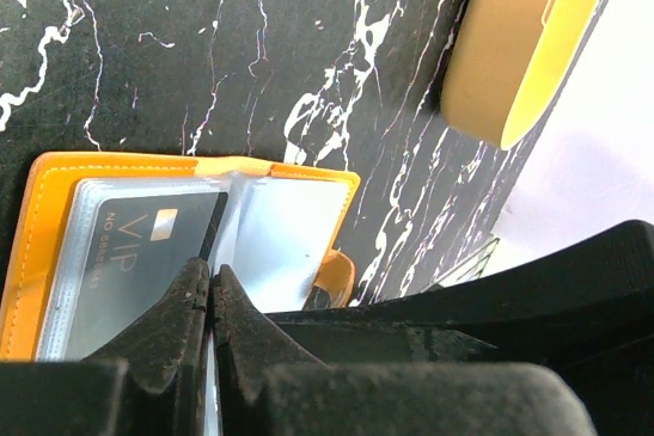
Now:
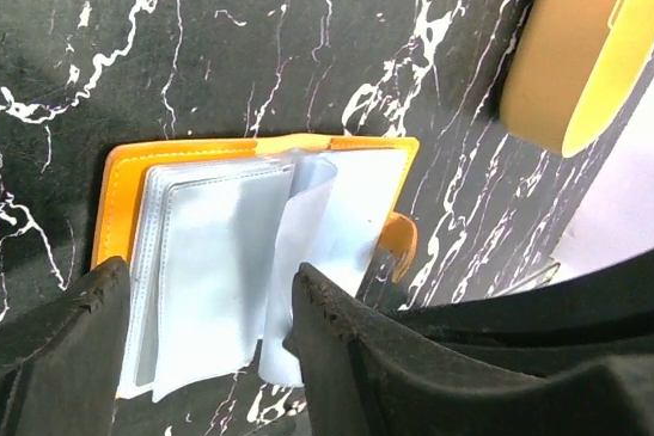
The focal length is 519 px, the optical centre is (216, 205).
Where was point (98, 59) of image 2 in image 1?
[5, 99]
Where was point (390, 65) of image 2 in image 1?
[331, 71]
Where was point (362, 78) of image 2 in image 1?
[303, 87]
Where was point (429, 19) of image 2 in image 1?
[368, 23]
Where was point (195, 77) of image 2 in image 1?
[121, 106]
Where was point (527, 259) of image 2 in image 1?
[469, 239]
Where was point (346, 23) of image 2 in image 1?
[283, 34]
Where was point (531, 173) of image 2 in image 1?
[471, 160]
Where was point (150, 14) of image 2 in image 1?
[63, 45]
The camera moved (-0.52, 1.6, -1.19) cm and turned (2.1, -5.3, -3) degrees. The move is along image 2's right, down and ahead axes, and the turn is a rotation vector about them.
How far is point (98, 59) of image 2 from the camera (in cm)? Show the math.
Same point in image 1: (5, 99)
Lens distortion: small
Corrected for the turn = (5, 99) rotated by (-2.1, 5.3, 3) degrees = (65, 112)
Shift in y = 112 - 59 = 53 px
Pixels from centre = 112 - 205 = -93 px
Depth = (focal length * move down - pixels from centre * move ahead) / shift = (519 * 1.6 - (-93) * (-1.19)) / 53 = (830.4 - 110.67) / 53 = 719.73 / 53 = 13.6 cm
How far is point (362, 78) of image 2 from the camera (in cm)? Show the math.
Same point in image 1: (303, 87)
Lens distortion: small
Corrected for the turn = (303, 87) rotated by (-2.1, 5.3, 3) degrees = (358, 111)
Shift in y = 111 - 78 = 33 px
Pixels from centre = 111 - 205 = -94 px
Depth = (focal length * move down - pixels from centre * move ahead) / shift = (519 * 1.6 - (-94) * (-1.19)) / 33 = (830.4 - 111.86) / 33 = 718.54 / 33 = 21.8 cm
